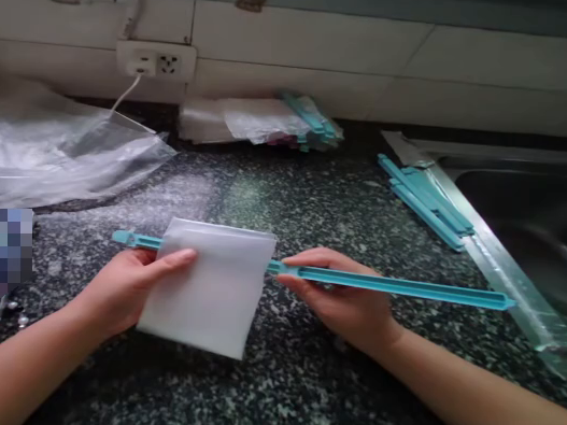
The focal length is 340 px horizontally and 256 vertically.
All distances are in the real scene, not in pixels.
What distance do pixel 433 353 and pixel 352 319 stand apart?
0.234ft

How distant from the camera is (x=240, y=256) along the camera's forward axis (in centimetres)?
27.9

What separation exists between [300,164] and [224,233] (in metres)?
0.285

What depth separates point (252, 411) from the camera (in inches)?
10.90

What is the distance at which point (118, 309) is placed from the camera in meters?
0.235

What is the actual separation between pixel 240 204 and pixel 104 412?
0.303 m

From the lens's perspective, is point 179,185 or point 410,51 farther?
point 410,51

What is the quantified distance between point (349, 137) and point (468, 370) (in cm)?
46.0

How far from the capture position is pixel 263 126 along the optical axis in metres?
0.484

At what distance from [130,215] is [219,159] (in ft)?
0.590

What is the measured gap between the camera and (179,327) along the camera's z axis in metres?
0.271

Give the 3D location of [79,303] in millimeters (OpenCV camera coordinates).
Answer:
(-146, 89, 223)

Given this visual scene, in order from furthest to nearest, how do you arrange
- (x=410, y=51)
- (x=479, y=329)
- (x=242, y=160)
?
1. (x=410, y=51)
2. (x=242, y=160)
3. (x=479, y=329)

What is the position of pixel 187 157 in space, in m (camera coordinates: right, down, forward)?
(-0.139, -0.108, 0.475)

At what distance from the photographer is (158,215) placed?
15.15 inches

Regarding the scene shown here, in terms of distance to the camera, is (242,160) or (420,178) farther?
(420,178)

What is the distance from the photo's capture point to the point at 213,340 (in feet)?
0.906

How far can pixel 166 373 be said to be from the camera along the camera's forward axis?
0.900 feet

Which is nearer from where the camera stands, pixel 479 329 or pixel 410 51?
pixel 479 329

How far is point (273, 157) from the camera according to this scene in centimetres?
52.6

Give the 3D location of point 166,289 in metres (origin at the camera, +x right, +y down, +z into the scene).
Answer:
(-0.097, 0.086, 0.272)

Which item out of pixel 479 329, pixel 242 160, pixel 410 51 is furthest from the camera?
pixel 410 51

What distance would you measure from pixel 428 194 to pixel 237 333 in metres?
0.385
